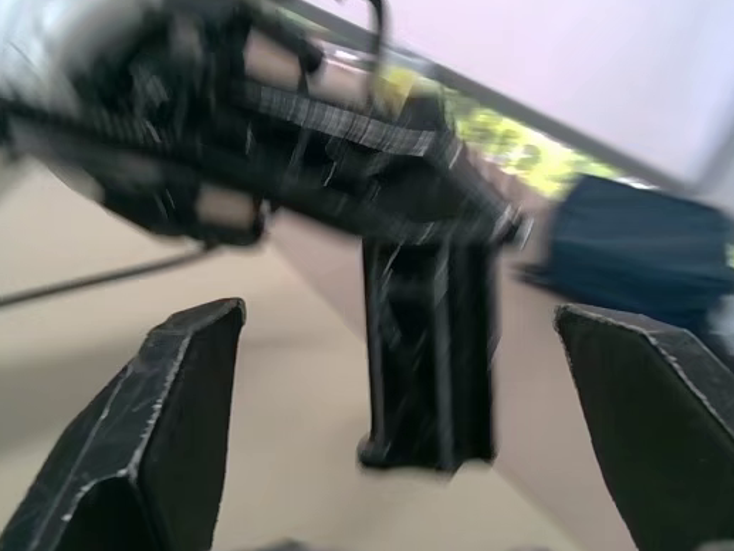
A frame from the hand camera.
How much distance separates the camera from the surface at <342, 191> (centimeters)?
~10.6 cm.
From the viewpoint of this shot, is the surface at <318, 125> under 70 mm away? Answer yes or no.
No.
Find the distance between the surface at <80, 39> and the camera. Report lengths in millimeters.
~134 mm.
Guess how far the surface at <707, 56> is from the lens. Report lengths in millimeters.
~652 mm.
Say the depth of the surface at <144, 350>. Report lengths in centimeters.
~7.6 cm.
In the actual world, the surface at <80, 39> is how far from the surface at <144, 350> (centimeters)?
~10.0 cm.
